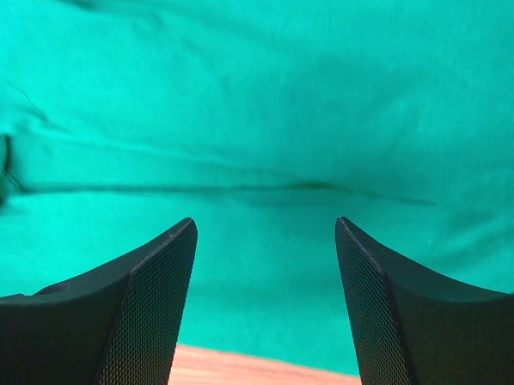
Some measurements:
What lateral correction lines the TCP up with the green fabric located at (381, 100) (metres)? right by 0.058 metres
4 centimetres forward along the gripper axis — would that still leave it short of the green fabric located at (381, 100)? yes
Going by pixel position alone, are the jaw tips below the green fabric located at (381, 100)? yes
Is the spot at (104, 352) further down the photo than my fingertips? yes
